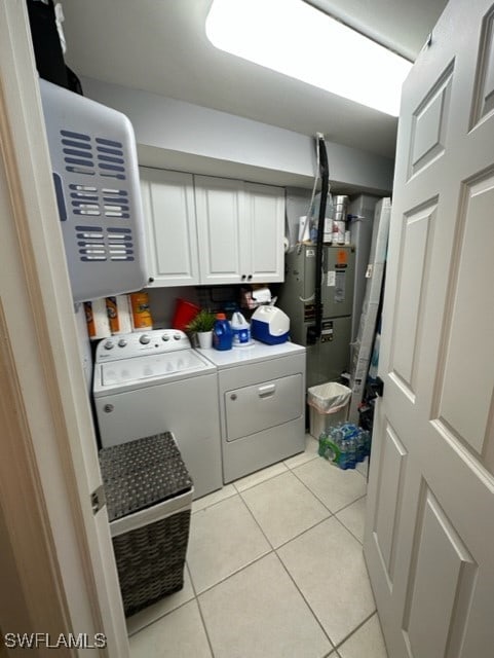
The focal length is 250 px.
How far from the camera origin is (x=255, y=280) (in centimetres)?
211

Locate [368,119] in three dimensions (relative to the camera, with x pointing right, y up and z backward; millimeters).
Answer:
(756, 1303, -1590)

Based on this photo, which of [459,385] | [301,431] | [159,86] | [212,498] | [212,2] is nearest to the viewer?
[459,385]

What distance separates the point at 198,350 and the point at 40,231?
154cm

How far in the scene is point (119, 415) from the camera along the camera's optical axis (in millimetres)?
1350

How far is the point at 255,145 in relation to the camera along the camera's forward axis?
1.62 metres

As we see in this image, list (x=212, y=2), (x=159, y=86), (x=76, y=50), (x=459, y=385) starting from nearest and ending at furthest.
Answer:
(x=459, y=385), (x=212, y=2), (x=76, y=50), (x=159, y=86)

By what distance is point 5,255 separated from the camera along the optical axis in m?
0.38

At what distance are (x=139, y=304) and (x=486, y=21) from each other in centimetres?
195

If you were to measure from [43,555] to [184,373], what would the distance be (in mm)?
1032

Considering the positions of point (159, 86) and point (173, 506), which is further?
point (159, 86)

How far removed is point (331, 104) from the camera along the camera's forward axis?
4.72ft

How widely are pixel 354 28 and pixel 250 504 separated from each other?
2.47 metres

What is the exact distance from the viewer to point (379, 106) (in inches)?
57.7

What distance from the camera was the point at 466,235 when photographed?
583 mm

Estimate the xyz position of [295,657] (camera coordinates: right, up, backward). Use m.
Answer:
(0.18, -1.25, -0.97)

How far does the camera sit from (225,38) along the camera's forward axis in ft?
3.45

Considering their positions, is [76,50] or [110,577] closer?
[110,577]

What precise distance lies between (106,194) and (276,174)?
145 centimetres

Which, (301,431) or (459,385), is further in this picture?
(301,431)

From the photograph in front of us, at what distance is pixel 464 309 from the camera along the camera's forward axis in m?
0.58

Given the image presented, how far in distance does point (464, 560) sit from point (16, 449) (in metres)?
0.93

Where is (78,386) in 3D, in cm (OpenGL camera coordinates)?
(-33, -11, -50)
